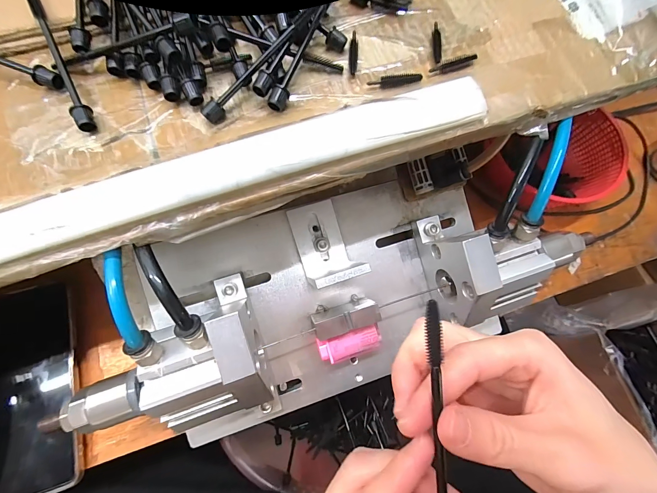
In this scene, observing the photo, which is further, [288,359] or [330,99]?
[288,359]

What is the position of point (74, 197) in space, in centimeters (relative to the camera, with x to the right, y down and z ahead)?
(-13.0, -2.5, 15.6)

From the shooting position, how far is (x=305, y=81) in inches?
7.55

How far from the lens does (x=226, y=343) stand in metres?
0.173

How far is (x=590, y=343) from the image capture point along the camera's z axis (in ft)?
1.848

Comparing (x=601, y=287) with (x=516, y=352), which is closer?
(x=516, y=352)

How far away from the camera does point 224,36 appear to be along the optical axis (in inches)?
6.62

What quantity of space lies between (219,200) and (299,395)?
0.555ft

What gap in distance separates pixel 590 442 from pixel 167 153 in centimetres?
24.4

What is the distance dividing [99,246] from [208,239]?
8.1 centimetres

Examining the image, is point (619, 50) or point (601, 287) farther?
point (601, 287)

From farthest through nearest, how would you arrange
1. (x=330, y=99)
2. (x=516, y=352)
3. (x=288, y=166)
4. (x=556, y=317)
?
(x=556, y=317)
(x=330, y=99)
(x=288, y=166)
(x=516, y=352)

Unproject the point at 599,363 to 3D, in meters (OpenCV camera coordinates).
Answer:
(0.490, 0.211, 0.550)

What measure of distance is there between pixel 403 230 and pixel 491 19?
159 mm

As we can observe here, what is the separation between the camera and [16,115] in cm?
18.2

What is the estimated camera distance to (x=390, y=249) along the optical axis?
0.854ft

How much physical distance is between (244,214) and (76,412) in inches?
6.25

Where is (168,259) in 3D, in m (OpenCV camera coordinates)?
(-0.119, 0.010, 0.226)

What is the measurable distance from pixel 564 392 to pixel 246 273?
0.671ft

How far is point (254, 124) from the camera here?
181 mm

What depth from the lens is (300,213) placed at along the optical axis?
242 millimetres

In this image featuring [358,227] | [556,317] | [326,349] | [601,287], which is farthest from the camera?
[601,287]

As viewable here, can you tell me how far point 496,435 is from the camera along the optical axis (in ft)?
0.385
